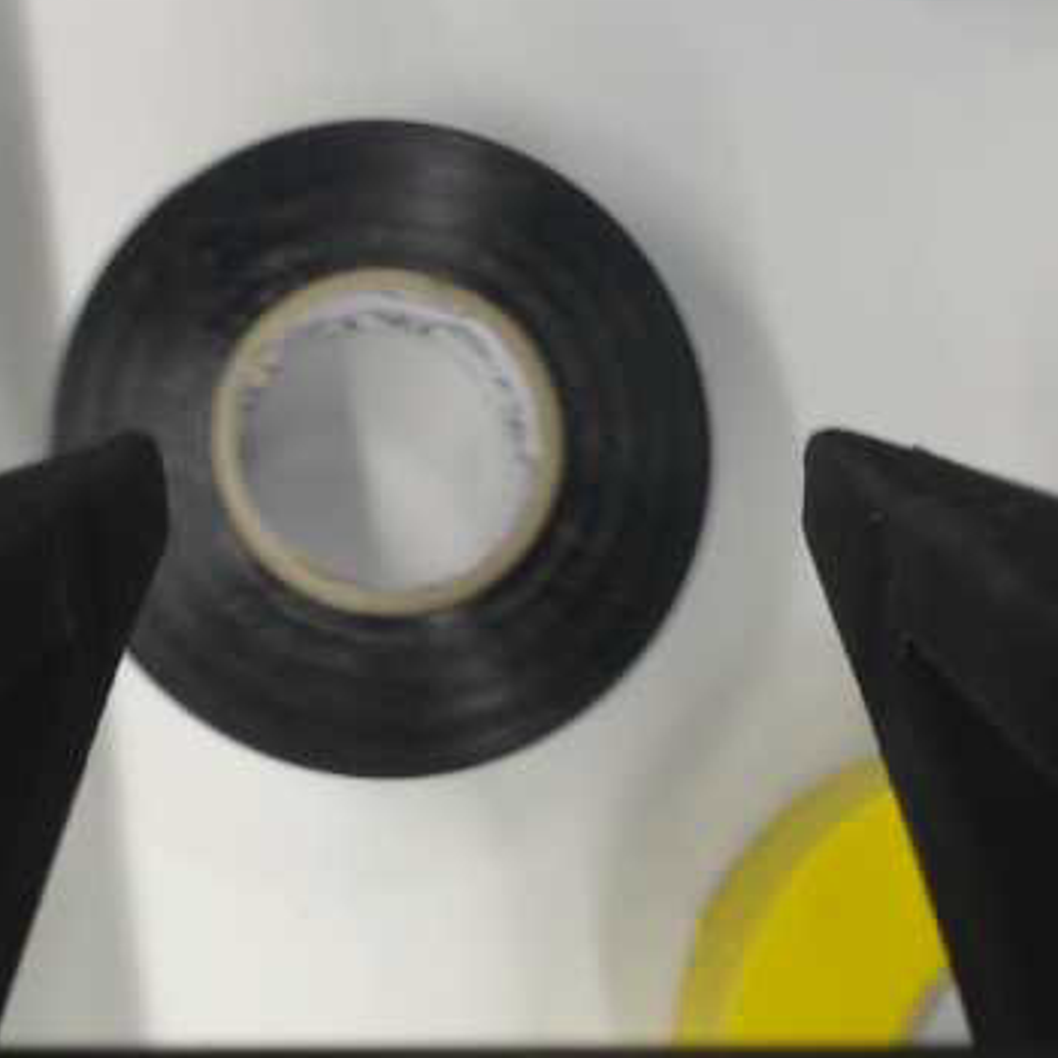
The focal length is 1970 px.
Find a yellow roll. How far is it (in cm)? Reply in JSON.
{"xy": [820, 947], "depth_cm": 21.0}
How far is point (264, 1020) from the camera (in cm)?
21.9
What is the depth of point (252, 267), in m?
0.21
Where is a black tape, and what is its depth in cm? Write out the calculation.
Pixel: (324, 687)
Opposite edges: (282, 138), (504, 752)
Size in the image = sqrt((504 - 282)^2 + (752 - 138)^2) = 653 px
Physical size ≈ 7.0 cm
Distance from the camera = focal length * physical size / size in the image = 1970 * 7.0 / 653 = 21.1 cm
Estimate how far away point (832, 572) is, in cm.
15.0
